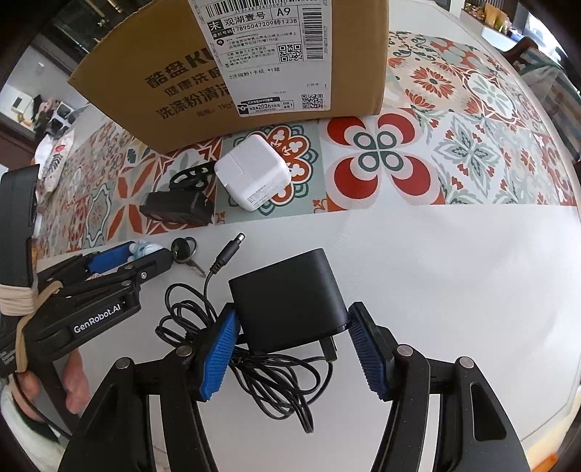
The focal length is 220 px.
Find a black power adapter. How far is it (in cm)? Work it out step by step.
Location: (289, 300)
Opposite edges: (241, 327), (340, 292)
Apparent span = sqrt((340 - 241)**2 + (327 - 292)**2) = 105 px
Actual span ~ 5.0 cm
Depth = focal length * actual span / apparent span = 220 * 5.0 / 105 = 10.5 cm
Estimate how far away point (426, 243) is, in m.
0.139
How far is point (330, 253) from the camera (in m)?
0.153
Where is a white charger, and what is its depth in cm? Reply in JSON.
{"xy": [252, 173], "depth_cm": 14.5}
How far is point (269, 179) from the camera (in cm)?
14.5
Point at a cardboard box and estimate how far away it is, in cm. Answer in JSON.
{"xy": [254, 62], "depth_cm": 10.6}
